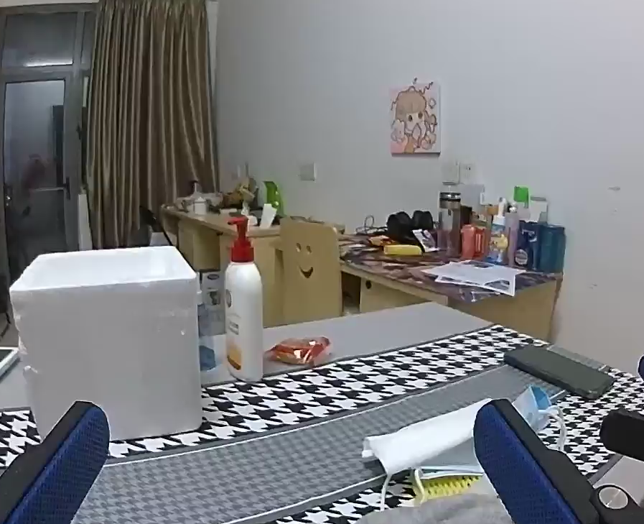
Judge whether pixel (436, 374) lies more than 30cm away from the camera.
Yes.
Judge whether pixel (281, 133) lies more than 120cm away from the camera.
Yes.
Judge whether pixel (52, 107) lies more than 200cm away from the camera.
Yes.
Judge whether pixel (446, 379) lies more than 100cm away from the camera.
No.
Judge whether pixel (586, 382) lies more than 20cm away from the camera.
Yes.
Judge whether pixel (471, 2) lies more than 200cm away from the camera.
No.
